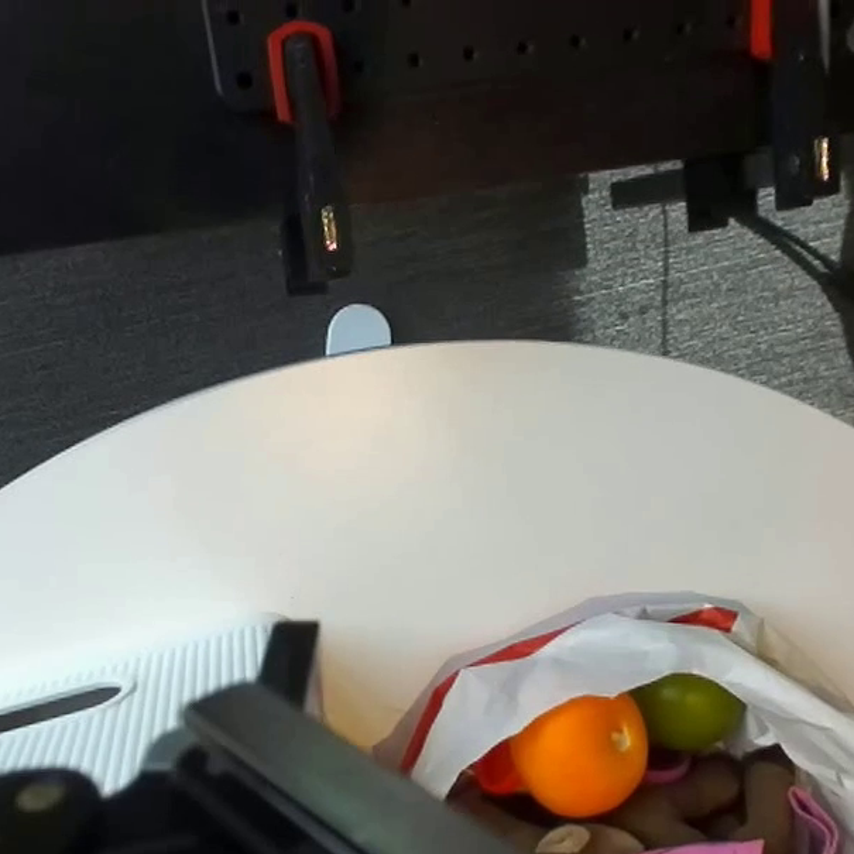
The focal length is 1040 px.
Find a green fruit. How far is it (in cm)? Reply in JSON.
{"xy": [689, 713], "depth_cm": 57.4}
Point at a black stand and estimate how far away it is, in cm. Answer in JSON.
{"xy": [64, 141], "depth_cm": 49.3}
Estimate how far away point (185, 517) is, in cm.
56.6
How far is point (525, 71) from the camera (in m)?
0.50
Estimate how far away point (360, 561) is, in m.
0.58
